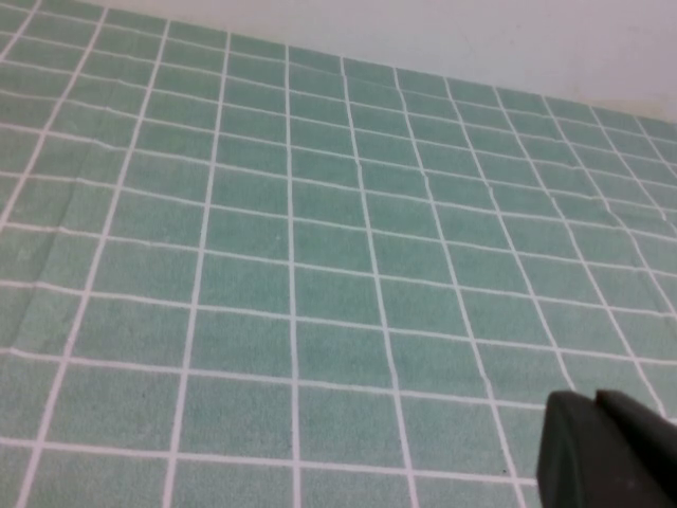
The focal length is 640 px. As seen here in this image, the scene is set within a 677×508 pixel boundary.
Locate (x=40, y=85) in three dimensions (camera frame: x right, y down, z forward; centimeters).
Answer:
(-18.1, -11.0, 40.4)

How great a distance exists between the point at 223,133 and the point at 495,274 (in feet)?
0.643

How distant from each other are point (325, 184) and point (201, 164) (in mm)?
78

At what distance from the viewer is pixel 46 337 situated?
0.273 metres

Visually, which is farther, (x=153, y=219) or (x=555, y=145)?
(x=555, y=145)

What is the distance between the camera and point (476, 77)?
0.595 m

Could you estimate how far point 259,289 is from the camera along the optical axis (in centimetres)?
32.6

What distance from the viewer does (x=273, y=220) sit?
14.53 inches

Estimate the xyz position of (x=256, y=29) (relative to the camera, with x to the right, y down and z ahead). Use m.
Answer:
(-0.062, -0.195, 0.541)

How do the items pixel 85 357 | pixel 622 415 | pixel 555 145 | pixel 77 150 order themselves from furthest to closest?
pixel 555 145, pixel 77 150, pixel 85 357, pixel 622 415

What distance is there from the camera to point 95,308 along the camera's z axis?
0.290 meters

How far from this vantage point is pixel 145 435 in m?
0.254

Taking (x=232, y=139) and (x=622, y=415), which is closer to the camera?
(x=622, y=415)

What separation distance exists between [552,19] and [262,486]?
48.8 centimetres

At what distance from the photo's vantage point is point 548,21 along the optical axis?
56.7cm

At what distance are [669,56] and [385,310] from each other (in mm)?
447

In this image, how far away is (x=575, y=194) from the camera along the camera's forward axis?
48.9 cm

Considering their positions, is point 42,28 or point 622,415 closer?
point 622,415

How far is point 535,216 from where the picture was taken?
451 millimetres

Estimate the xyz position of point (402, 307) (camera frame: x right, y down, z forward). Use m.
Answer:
(0.039, 0.025, 0.346)

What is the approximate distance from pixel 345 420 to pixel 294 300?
0.072 metres

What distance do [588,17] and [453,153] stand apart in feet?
0.681

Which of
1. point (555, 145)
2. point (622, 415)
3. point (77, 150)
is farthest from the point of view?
point (555, 145)
